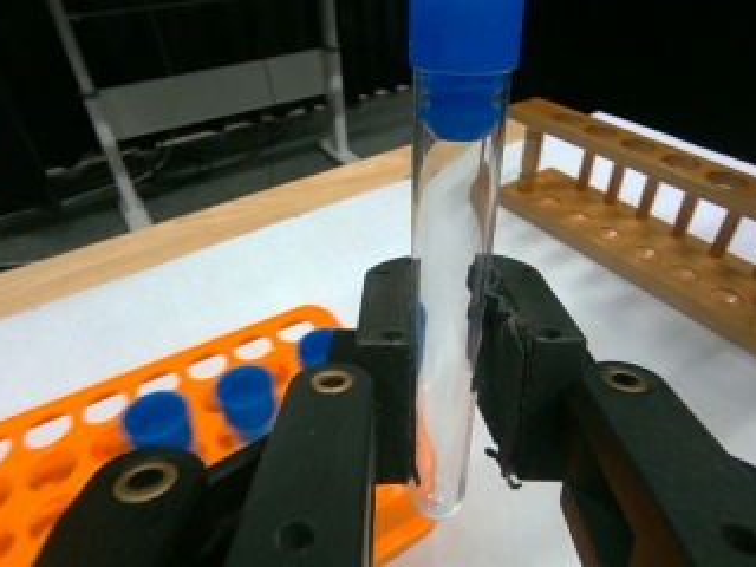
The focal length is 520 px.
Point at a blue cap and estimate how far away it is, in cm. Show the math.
Position in the image: (157, 424)
Opposite edges: (124, 420), (187, 420)
Span in pixels = 187 − 124 = 63 px
Physical span ≈ 1.6 cm
Depth = focal length × physical span / span in pixels = 520 × 1.6 / 63 = 13.2 cm
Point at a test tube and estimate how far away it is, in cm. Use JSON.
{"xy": [464, 31], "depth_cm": 5.9}
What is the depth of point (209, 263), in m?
0.385
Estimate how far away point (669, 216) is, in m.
0.425
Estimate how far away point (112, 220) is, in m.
1.644
